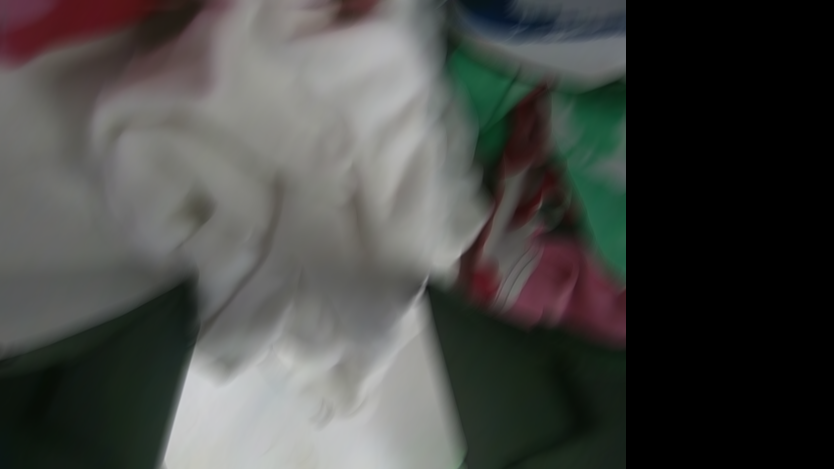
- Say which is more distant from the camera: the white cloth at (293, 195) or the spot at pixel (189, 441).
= spot at pixel (189, 441)
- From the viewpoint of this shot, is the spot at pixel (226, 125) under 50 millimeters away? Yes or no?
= no
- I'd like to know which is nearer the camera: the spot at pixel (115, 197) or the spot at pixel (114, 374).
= spot at pixel (114, 374)
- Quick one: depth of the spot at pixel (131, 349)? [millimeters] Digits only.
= 95
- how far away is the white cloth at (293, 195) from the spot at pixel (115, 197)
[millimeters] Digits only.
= 56
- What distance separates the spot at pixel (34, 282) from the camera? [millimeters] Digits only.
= 126
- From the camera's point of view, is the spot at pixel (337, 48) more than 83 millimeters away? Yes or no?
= yes
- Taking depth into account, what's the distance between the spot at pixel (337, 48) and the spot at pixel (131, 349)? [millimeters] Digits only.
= 98
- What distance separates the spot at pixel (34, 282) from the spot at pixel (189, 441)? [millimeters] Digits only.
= 103
